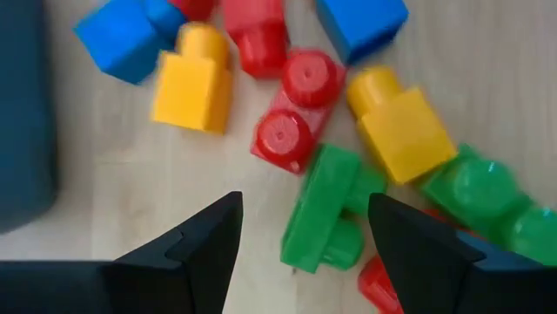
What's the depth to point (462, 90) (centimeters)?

15.7 cm.

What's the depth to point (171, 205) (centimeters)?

18.1 cm.

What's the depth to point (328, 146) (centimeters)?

13.5 cm.

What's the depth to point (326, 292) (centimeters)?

16.7 cm.

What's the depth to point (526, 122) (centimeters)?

15.2 cm.

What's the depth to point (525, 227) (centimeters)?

11.9 cm.

